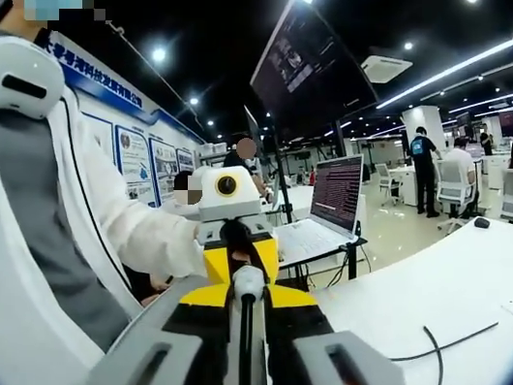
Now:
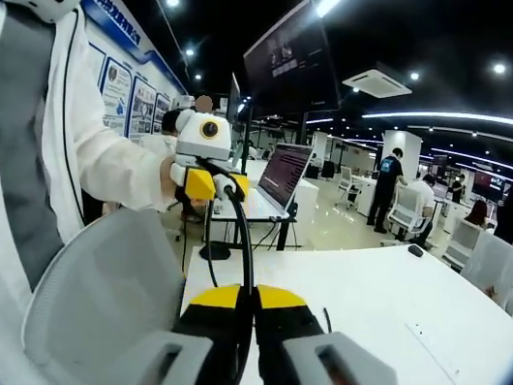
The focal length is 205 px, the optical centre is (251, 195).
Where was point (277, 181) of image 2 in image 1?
[332, 204]
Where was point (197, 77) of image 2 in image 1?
[210, 123]
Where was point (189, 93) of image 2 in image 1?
[207, 141]
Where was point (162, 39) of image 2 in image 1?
[162, 95]
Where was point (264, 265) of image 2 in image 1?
[345, 299]
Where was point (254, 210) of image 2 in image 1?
[317, 245]
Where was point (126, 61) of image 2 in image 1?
[135, 126]
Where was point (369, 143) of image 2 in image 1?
[391, 131]
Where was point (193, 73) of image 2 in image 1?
[204, 120]
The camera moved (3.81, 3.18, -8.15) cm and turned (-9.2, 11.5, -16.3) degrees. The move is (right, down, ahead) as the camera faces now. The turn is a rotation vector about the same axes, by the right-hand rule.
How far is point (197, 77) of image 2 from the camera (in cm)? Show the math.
Match in image 1: (210, 123)
Lens distortion: too large to triangulate
Depth by eye ≈ 414.9 cm
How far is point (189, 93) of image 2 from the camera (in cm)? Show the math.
Match in image 1: (207, 141)
Lens distortion: too large to triangulate
Depth by eye ≈ 454.8 cm
